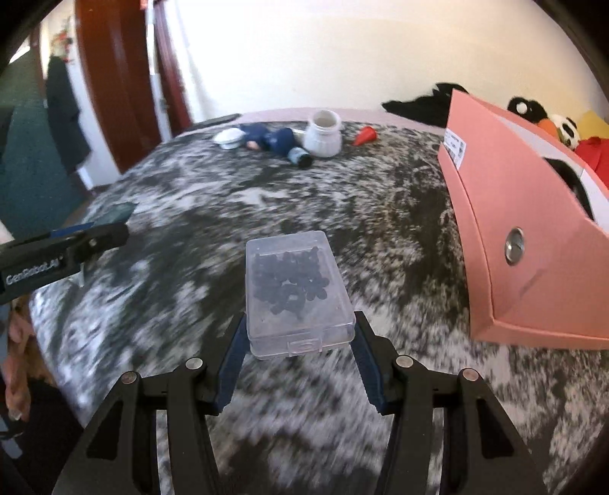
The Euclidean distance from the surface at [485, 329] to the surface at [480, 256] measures 7 centimetres.
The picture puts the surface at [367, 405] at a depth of 13 centimetres.
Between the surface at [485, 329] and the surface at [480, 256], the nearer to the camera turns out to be the surface at [485, 329].
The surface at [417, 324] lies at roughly 16 centimetres from the camera.
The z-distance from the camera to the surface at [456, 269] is 18 centimetres.
